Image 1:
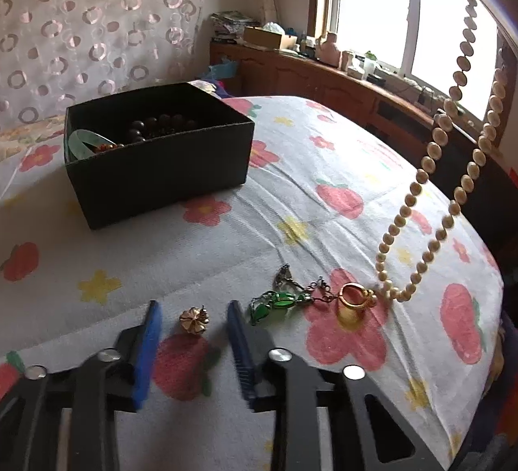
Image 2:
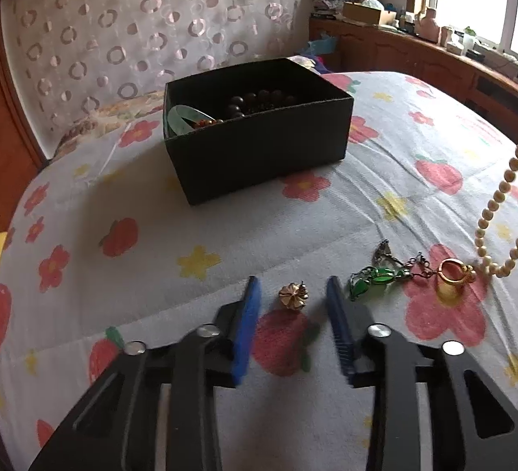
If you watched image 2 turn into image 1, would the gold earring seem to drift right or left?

left

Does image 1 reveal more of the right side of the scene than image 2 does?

yes

